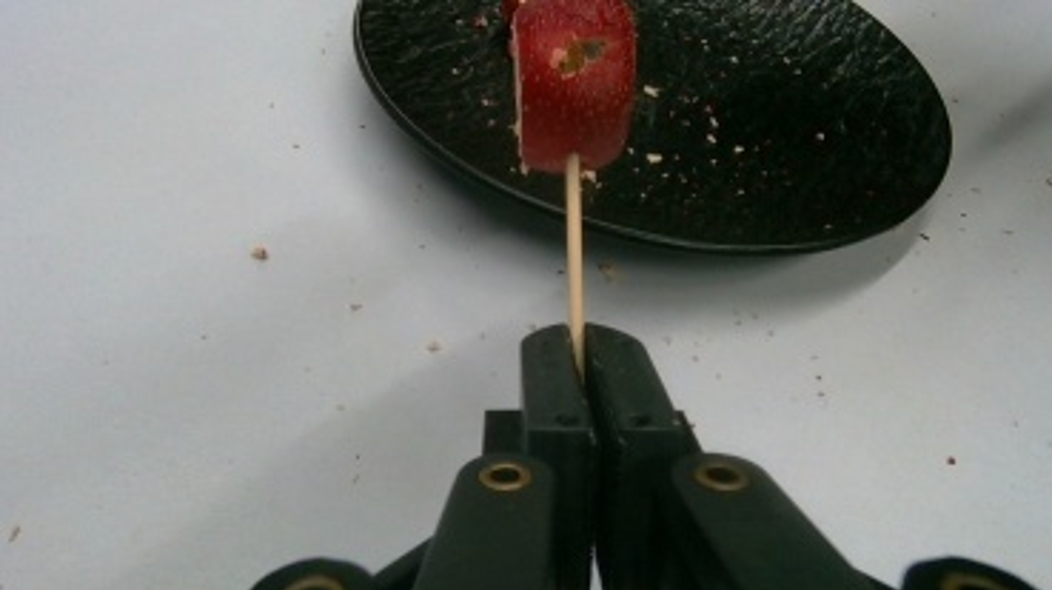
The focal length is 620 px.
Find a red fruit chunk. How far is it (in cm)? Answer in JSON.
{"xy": [574, 35], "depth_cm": 8.6}
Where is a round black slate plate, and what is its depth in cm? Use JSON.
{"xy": [782, 158], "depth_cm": 20.6}
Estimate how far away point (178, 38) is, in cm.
22.5
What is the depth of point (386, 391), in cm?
14.9
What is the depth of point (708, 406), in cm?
15.7
